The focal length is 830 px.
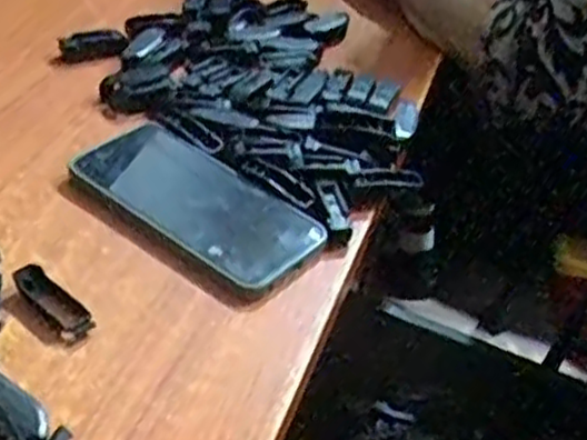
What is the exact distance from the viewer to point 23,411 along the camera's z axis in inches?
15.36

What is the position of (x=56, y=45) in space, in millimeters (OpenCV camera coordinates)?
(-188, -139, 665)

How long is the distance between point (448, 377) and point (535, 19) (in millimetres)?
391

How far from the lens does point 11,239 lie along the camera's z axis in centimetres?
50.2

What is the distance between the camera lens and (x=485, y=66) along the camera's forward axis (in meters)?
0.717

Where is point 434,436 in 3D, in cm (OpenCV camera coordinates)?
(14.4, 22.2, 84.9)

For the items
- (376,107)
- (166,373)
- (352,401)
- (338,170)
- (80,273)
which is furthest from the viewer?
(352,401)

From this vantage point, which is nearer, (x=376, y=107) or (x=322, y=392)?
(x=376, y=107)

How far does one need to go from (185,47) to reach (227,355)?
1.031 ft

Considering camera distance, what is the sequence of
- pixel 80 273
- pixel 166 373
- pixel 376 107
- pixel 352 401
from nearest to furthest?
1. pixel 166 373
2. pixel 80 273
3. pixel 376 107
4. pixel 352 401

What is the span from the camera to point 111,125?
23.56 inches

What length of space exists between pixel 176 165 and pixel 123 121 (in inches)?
3.31

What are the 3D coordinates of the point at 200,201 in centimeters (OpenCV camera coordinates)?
(-5.7, -1.1, 51.7)

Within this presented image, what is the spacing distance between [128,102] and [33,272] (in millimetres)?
182

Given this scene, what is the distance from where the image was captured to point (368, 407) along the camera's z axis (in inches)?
34.33

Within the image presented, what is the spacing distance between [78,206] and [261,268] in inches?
5.01

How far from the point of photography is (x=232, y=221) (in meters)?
0.511

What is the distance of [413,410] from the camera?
0.865 meters

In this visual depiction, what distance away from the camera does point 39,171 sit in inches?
21.85

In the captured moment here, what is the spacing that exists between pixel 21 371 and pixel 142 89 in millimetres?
253

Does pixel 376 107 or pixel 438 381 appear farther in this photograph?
pixel 438 381

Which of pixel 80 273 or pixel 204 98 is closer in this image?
pixel 80 273

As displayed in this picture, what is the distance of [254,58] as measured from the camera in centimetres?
66.8
